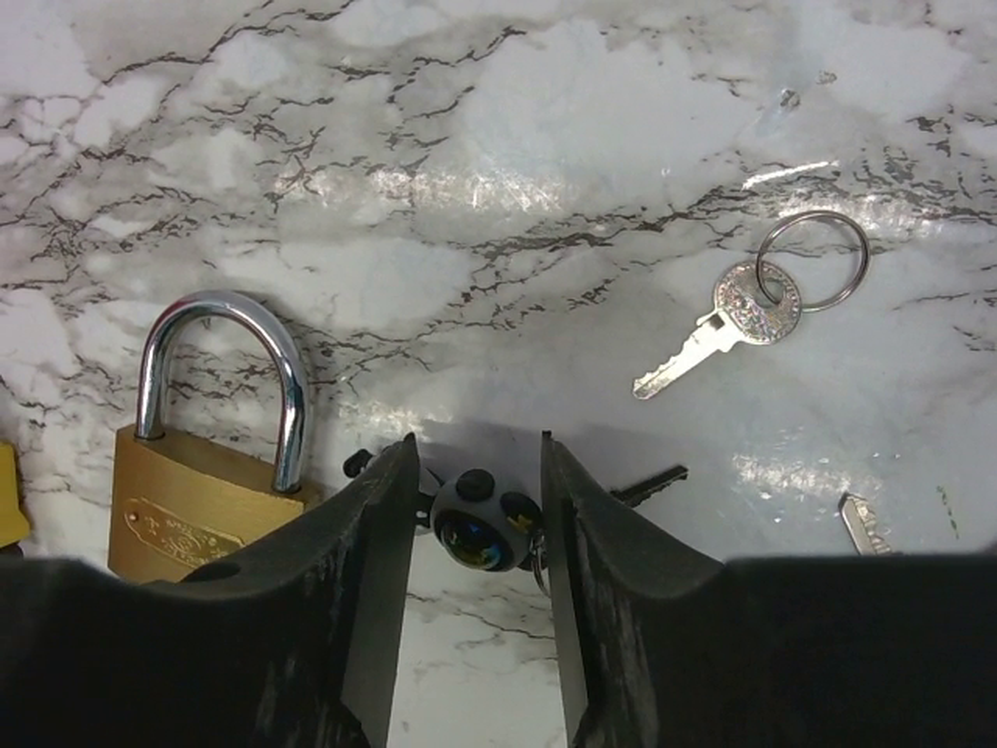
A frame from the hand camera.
Tell me: left or right, which way does the yellow padlock located at column 16, row 529 have to move in this photo to be in line with the gripper? Answer in JSON. Answer: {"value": "right"}
Going by the image alone, is the yellow padlock located at column 16, row 529 on the right or the left of the brass padlock located at column 195, row 499? Answer in JSON. Answer: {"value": "left"}
